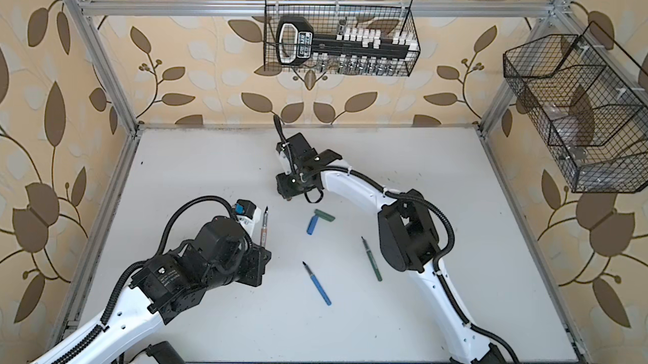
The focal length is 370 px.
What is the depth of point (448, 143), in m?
1.172
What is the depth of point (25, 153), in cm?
78.0
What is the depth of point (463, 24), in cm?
98.5
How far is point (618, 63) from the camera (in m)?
0.767
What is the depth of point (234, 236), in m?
0.556
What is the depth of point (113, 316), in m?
0.474
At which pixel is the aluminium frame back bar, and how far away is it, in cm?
(86, 7), 93.0 cm
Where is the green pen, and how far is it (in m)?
(380, 278), 0.899 m
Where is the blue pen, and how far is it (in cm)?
(318, 284), 88.5 cm
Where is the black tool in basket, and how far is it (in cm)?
(297, 42), 84.6 cm
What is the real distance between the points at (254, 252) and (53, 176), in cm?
55.2
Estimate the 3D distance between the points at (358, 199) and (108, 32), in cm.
80.9
